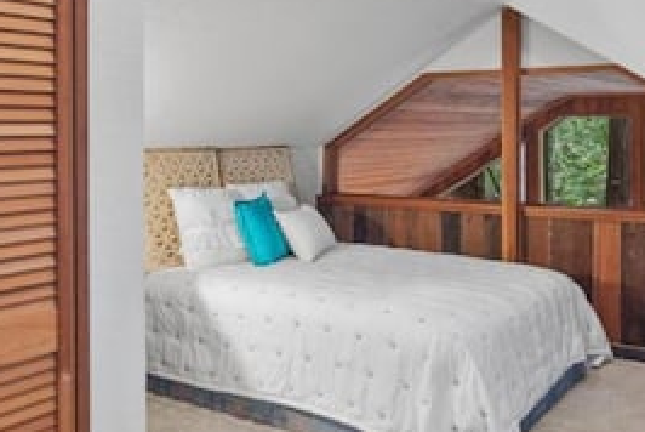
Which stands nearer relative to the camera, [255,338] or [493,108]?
[255,338]

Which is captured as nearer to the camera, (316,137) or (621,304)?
(621,304)

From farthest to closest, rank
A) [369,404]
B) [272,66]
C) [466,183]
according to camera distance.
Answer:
1. [466,183]
2. [272,66]
3. [369,404]

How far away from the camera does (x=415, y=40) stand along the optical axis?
4.28m

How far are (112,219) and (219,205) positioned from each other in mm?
2249

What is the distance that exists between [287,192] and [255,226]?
0.62 metres

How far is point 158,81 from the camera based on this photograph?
11.9 feet

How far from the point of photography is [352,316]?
3.19m

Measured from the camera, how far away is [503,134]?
4311 mm

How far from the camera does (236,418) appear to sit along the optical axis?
3539mm

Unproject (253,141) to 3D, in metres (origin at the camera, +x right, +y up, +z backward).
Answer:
(-0.41, 0.46, -4.72)

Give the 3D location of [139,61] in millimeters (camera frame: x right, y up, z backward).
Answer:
(-454, 388, -1942)

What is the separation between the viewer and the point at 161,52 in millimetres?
3416

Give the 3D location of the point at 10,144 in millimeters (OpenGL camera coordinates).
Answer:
(-664, 159, -1704)

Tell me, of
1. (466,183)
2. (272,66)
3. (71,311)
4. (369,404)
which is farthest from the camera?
(466,183)

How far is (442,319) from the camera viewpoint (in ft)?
9.95

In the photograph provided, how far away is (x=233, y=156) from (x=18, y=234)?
289 cm

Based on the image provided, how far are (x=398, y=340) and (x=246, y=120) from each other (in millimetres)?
1857

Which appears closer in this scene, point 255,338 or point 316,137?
point 255,338

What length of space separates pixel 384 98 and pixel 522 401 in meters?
2.23

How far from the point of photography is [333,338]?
10.5 ft

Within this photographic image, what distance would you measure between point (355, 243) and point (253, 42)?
1736 mm

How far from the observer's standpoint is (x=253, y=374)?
346cm
